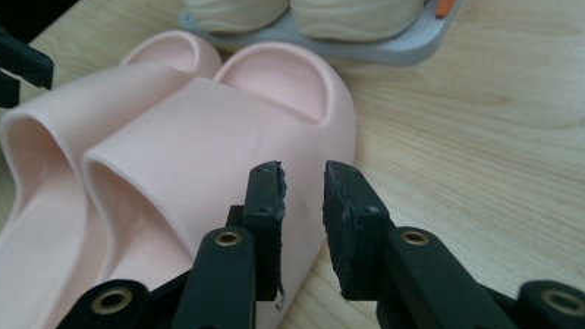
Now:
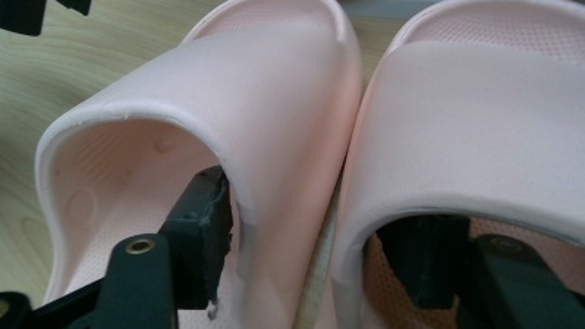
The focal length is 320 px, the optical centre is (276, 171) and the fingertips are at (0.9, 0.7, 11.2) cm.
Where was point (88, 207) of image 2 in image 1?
[39, 168]
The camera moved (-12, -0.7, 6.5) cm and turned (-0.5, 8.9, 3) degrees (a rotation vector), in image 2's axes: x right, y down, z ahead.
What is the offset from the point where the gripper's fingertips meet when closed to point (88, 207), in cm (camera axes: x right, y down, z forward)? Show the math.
In image 1: (39, 168)
Lens distortion: small
With the camera's turn undone = (39, 168) rotated by (0.5, -8.9, -3) degrees = (-49, 180)
Parallax in x = -49 - 88 = -137 px
Pixels from centre = -49 - 276 = -325 px
Depth = (focal length * move right - pixels from centre * move ahead) / parallax = (320 * (-12) - (-325) * 6.5) / (-137) = (-3840 - (-2112.5)) / (-137) = -1727.5 / (-137) = 12.6 cm
Right of the camera = (x - centre x) * depth / focal length = (88 - 276) * 12.6 / 320 = -7.4 cm
Down from the camera = (y - centre y) * depth / focal length = (207 - 171) * 12.6 / 320 = 1.4 cm
From the fingertips = (right, down, depth) - fingertips = (-7.4, 1.4, 12.6) - (0.9, 0.7, 11.2) = (-8.3, 0.7, 1.4) cm
If I closed now, would that point be between the fingertips? no
